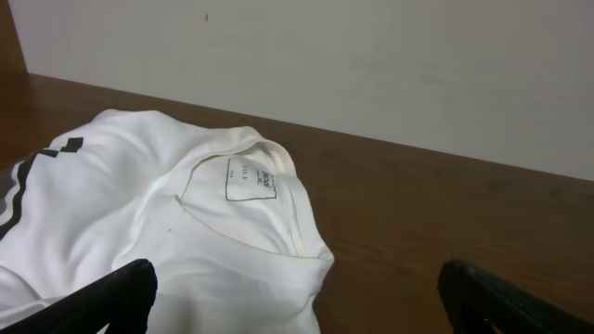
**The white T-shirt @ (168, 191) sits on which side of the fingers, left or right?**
left

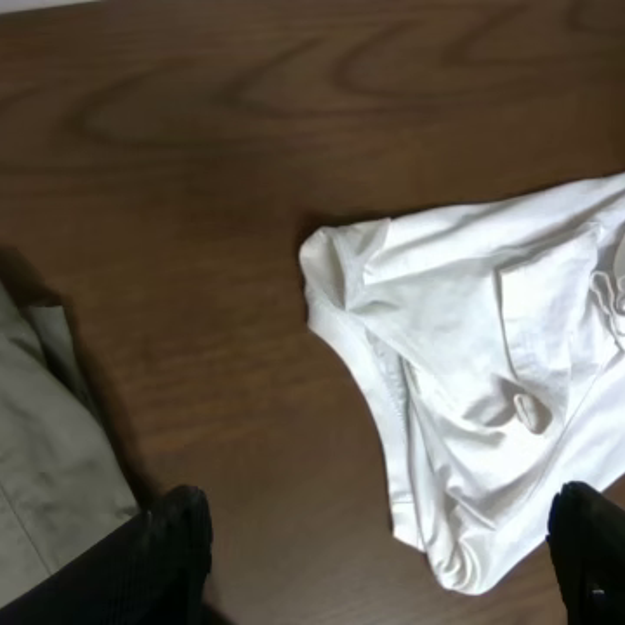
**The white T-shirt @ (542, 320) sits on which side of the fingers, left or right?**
right

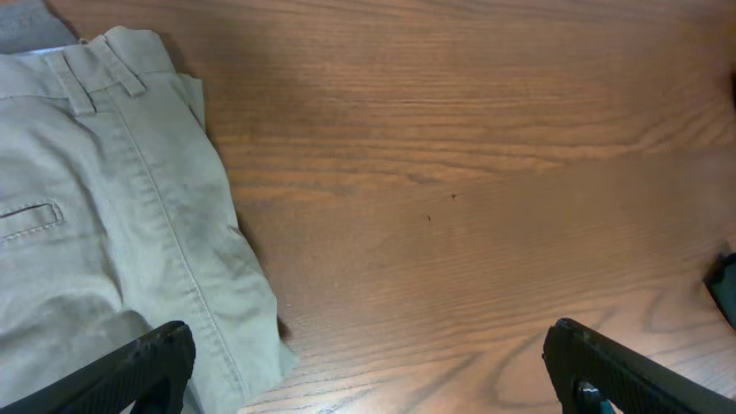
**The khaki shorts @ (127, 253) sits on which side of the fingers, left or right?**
left

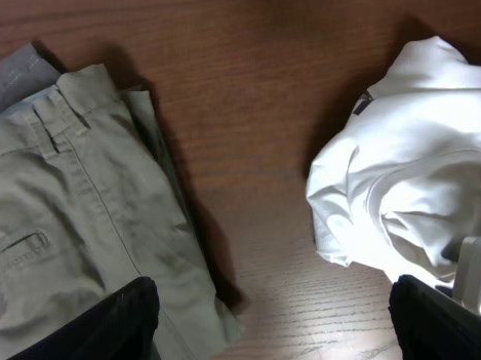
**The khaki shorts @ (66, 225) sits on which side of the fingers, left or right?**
left

